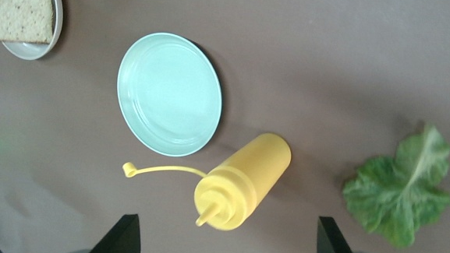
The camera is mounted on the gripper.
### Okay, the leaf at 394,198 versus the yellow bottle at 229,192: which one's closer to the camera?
The yellow bottle

